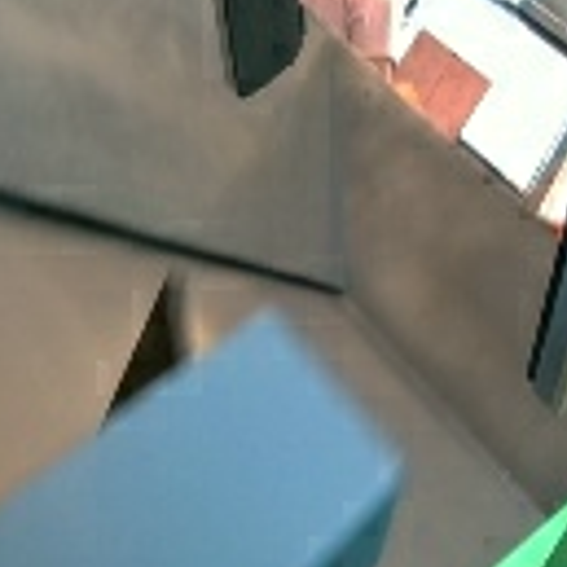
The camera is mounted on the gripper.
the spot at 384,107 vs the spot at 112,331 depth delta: 12.9 inches.
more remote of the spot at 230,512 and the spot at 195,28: The spot at 195,28.
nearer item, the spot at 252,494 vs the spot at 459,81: The spot at 252,494.
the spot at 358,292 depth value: 25.2 inches.
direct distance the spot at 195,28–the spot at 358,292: 9.2 inches.
